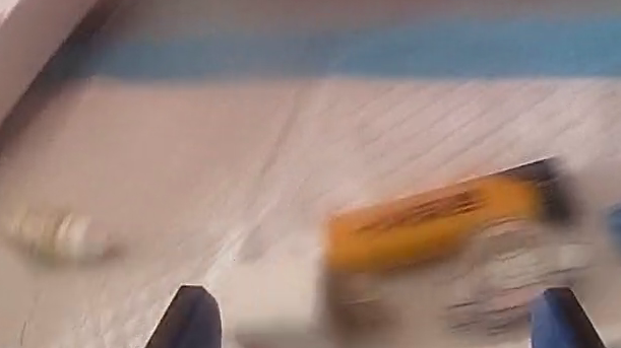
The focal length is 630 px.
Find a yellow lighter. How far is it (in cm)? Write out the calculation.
Pixel: (412, 230)
Edges: (326, 252), (566, 189)
Apparent size = sqrt((566 - 326)^2 + (252 - 189)^2) = 248 px
Actual size: about 7.5 cm
Depth = focal length * actual size / apparent size = 630 * 7.5 / 248 = 19.1 cm
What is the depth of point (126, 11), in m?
0.36
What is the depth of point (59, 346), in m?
0.20
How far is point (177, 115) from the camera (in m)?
0.28
